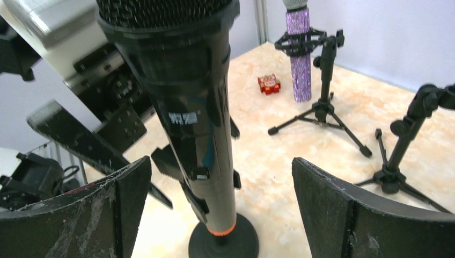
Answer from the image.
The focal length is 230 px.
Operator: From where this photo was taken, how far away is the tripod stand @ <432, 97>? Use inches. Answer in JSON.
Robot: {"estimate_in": 9.4}
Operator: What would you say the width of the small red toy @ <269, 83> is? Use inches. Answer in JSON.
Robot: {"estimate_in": 2.1}
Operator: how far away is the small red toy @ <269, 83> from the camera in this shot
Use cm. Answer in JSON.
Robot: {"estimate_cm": 62.8}
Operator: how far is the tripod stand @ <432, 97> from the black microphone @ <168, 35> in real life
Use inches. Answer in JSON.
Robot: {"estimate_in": 11.3}
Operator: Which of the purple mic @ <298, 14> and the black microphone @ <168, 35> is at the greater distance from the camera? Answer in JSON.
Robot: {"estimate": "purple mic"}
